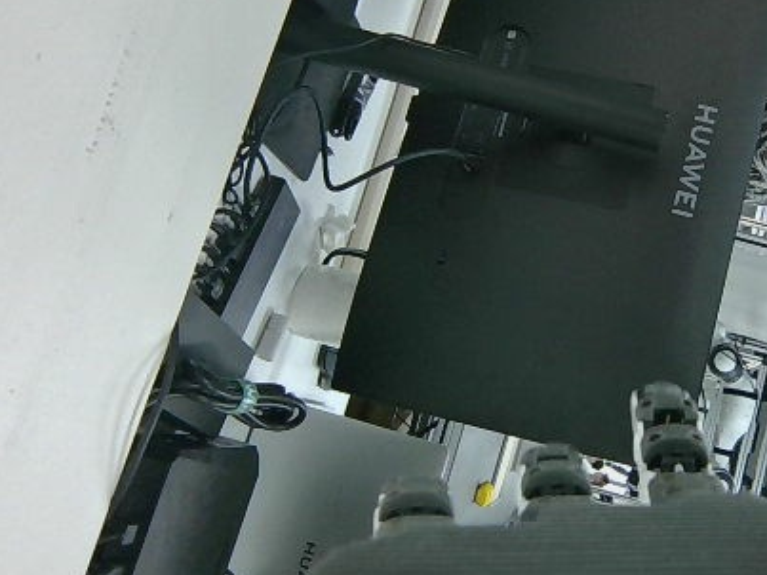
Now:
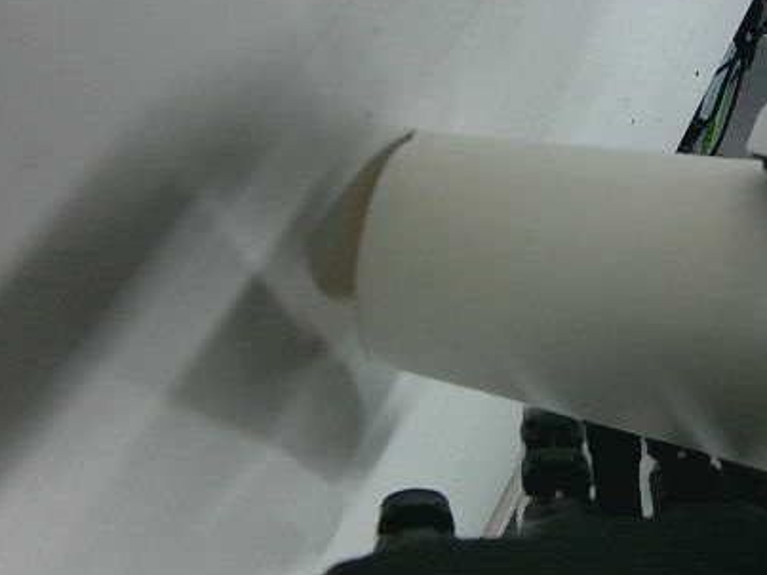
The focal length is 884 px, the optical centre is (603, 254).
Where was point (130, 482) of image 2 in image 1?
out of view
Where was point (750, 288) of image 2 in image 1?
out of view
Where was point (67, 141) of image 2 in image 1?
out of view
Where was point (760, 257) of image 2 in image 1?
out of view
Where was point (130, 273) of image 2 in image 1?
out of view
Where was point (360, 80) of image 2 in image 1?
out of view
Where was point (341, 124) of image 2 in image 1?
out of view
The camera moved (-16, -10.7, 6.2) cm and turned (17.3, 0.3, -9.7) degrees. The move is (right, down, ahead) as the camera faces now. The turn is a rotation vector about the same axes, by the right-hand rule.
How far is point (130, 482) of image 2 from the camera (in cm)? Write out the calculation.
Same point in image 1: out of view, so can't triangulate
Depth by eye ≈ 15.3 cm
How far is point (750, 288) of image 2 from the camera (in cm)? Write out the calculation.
Same point in image 1: out of view, so can't triangulate
Depth by eye ≈ 14.1 cm
